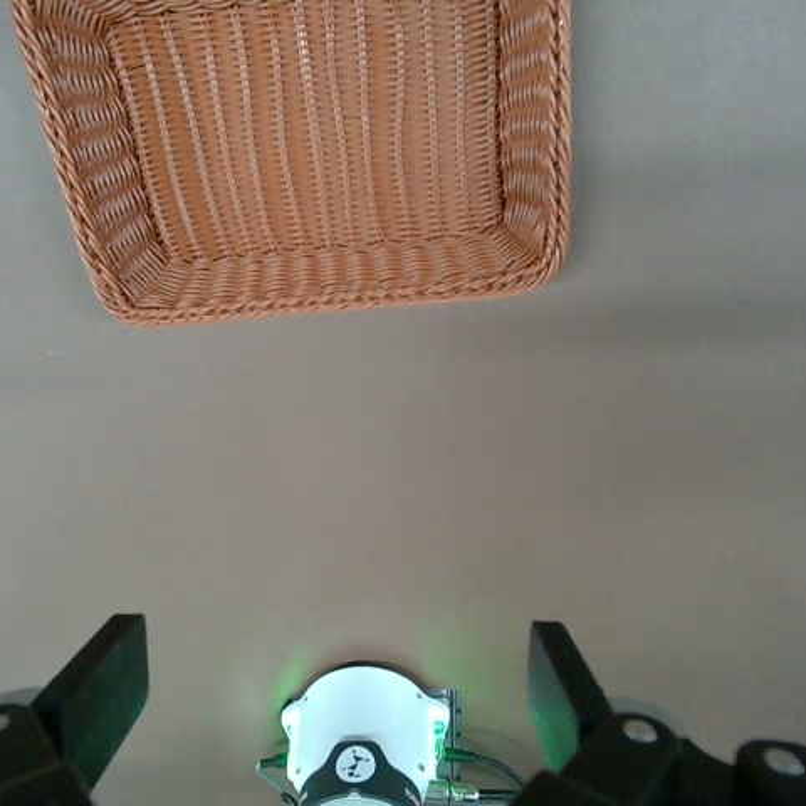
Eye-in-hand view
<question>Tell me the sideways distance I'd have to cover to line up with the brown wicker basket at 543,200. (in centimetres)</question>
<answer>right 12.5 centimetres</answer>
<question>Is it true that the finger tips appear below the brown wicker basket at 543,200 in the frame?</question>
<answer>yes</answer>
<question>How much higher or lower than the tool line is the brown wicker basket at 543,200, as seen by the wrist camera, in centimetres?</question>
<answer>up 18.4 centimetres</answer>
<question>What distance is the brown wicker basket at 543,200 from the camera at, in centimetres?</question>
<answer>around 45.9 centimetres</answer>
